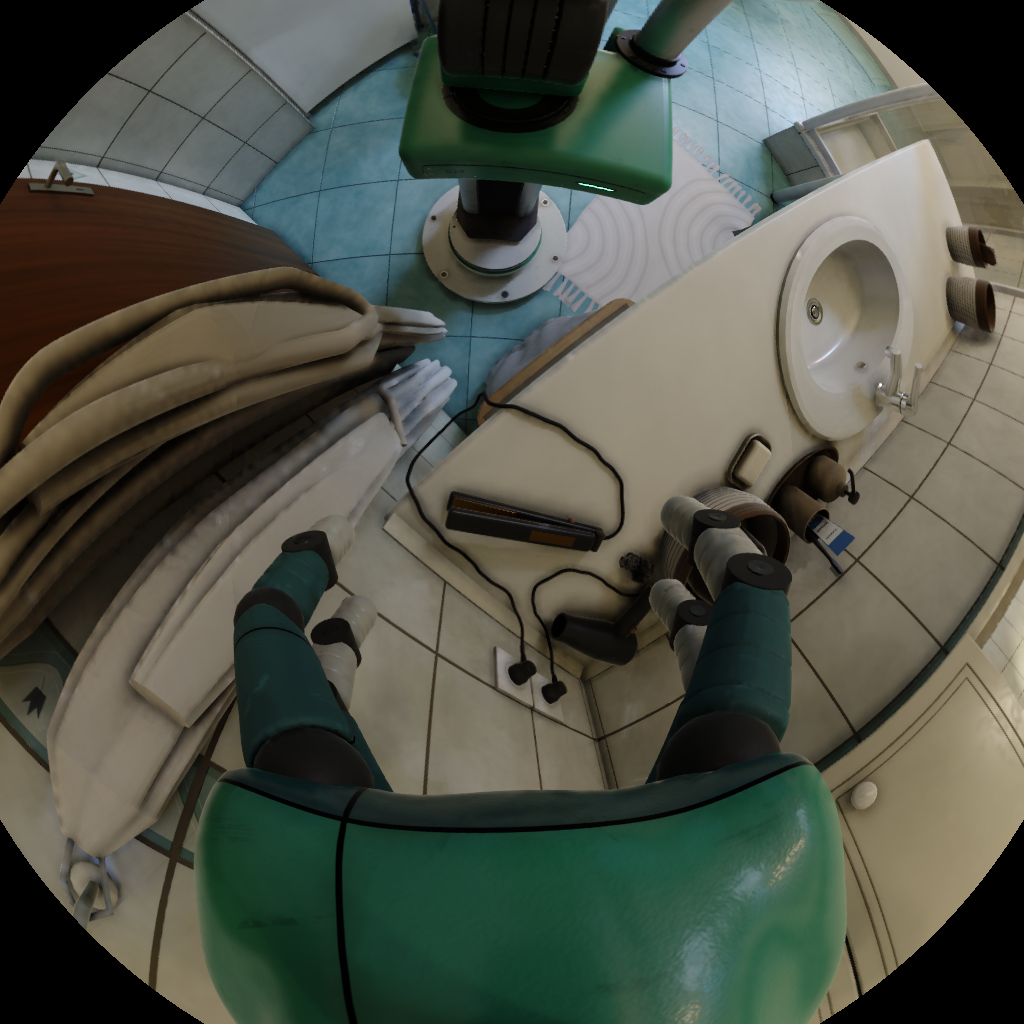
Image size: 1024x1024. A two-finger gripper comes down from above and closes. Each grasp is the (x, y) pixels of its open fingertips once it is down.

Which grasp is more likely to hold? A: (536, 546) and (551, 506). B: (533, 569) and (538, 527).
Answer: A

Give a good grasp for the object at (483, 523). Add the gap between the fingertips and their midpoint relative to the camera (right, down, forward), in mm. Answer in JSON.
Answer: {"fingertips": [[514, 543], [535, 502]], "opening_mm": 76, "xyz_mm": [19, 17, 529]}

